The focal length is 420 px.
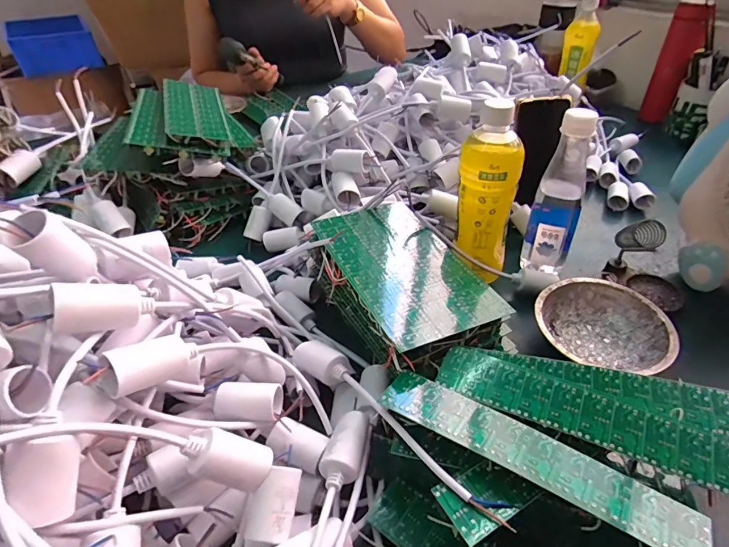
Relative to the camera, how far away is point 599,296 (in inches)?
17.13

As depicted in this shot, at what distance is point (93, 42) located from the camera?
7.145ft

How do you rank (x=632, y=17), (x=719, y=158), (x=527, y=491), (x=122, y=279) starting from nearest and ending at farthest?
(x=527, y=491) → (x=122, y=279) → (x=719, y=158) → (x=632, y=17)

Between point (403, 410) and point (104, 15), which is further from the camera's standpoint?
point (104, 15)

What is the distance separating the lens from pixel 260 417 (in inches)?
12.53

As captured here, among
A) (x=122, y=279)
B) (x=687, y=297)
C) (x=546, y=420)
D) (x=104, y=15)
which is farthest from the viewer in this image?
(x=104, y=15)

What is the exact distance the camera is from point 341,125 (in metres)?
0.557

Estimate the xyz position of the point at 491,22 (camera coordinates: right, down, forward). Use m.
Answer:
(0.346, -0.681, 1.120)

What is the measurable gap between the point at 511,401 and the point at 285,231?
0.354 m

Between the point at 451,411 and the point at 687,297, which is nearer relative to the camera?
the point at 451,411

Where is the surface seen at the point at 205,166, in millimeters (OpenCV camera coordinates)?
(-195, -133, 552)

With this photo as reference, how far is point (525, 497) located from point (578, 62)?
2.762 feet

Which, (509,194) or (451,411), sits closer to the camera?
(451,411)

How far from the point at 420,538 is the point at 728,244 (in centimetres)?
44.5

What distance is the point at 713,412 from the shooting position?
27.7cm

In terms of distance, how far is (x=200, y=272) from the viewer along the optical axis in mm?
507

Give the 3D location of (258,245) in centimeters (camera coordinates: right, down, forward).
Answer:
(-13.5, -3.6, 56.9)

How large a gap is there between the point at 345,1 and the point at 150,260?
0.779 meters

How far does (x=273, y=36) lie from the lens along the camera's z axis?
1.037m

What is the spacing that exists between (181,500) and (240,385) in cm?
7.9

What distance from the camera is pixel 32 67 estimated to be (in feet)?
6.847

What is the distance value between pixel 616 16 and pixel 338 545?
42.96 inches

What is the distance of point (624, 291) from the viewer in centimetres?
42.0
